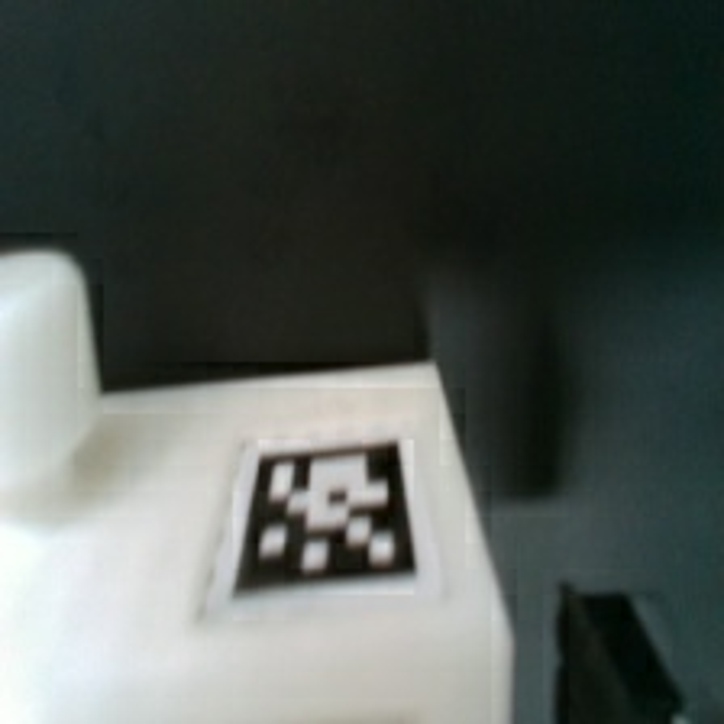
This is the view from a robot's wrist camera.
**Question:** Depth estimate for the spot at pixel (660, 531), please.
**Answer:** 10.0 cm

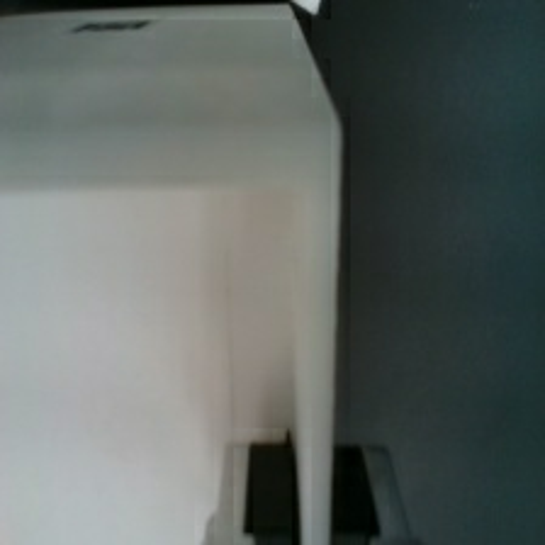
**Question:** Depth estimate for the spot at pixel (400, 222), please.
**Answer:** 17.9 cm

